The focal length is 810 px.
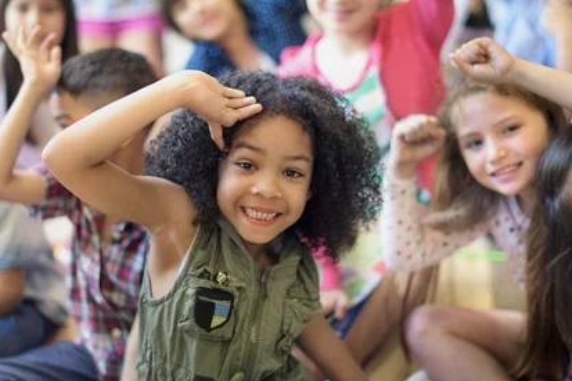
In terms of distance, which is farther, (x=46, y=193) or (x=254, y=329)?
(x=46, y=193)

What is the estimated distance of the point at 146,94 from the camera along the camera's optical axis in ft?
3.35

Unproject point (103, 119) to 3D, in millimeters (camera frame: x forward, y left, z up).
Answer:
(1013, 228, 88)

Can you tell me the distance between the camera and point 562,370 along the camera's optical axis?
139cm

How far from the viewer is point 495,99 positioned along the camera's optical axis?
52.4 inches

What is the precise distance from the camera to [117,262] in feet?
4.51

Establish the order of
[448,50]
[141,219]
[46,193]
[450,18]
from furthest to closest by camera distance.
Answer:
[448,50], [450,18], [46,193], [141,219]

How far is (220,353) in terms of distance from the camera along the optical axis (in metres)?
1.13

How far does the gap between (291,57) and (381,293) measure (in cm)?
58

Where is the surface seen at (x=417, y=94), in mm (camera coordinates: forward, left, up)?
(1678, -272, 198)

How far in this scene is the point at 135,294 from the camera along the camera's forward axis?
1387 millimetres

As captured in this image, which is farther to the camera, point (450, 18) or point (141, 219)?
point (450, 18)

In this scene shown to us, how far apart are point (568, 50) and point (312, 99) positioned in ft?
2.81

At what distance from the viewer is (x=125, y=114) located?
39.9 inches

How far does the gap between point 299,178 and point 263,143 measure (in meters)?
0.08

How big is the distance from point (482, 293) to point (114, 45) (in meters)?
1.33

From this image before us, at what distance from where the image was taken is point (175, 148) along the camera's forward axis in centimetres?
113

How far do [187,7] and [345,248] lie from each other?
3.33 ft

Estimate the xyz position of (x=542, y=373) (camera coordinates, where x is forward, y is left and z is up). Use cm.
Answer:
(139, -44, -31)

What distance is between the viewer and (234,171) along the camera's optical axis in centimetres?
110

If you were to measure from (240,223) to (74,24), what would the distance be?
3.33ft

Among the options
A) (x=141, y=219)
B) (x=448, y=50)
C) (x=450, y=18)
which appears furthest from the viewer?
(x=448, y=50)

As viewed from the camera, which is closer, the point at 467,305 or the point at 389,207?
the point at 389,207
